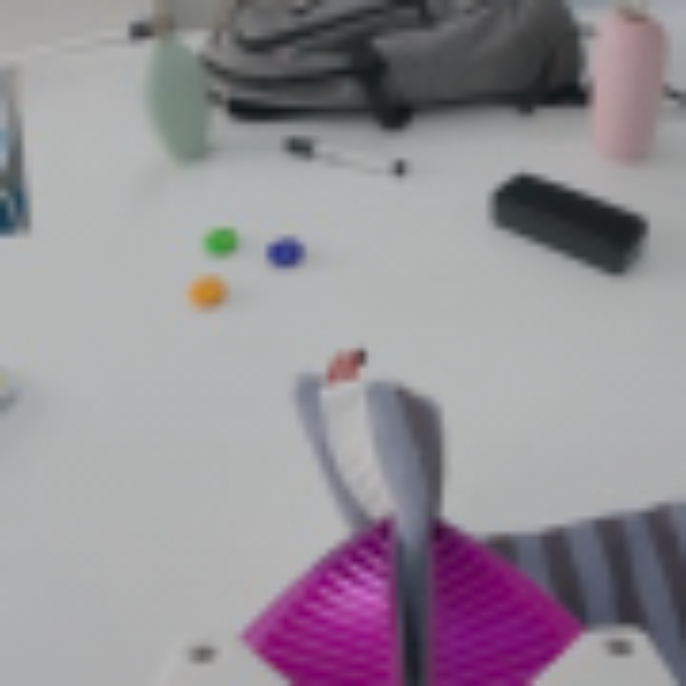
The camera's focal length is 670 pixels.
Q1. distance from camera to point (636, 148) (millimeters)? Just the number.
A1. 616

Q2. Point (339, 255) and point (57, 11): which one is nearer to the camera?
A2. point (339, 255)

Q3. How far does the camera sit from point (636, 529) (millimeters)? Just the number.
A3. 320

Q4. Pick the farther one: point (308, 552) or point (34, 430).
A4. point (34, 430)

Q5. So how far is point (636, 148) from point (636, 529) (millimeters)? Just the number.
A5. 445

